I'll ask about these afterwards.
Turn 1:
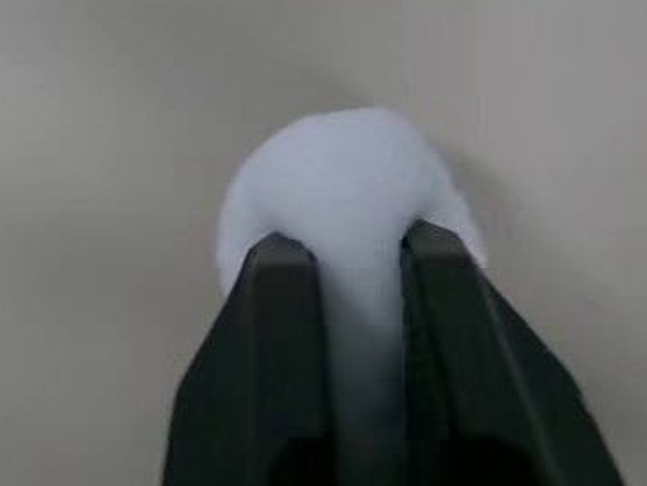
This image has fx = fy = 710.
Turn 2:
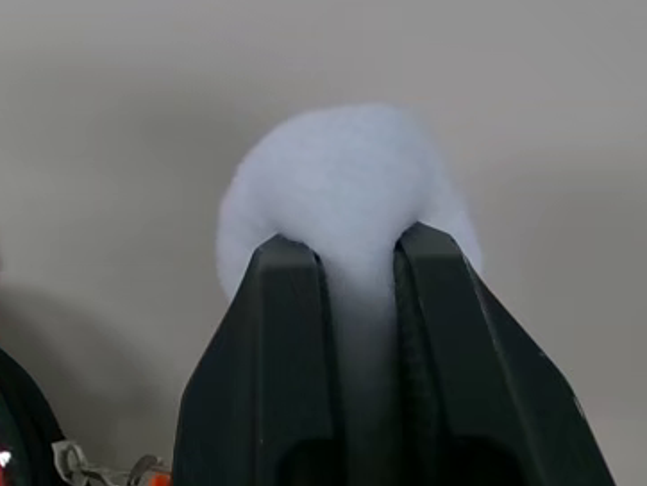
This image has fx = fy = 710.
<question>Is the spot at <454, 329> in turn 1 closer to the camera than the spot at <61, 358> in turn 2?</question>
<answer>Yes</answer>
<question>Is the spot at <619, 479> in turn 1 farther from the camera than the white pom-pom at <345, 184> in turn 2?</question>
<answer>No</answer>
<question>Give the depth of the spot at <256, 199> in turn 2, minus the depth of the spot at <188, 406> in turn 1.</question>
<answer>2.6 cm</answer>
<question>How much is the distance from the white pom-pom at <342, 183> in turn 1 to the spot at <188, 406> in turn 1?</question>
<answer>Roughly 3.3 cm</answer>
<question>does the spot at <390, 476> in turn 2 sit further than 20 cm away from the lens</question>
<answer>No</answer>
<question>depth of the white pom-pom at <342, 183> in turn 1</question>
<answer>Roughly 8.5 cm</answer>
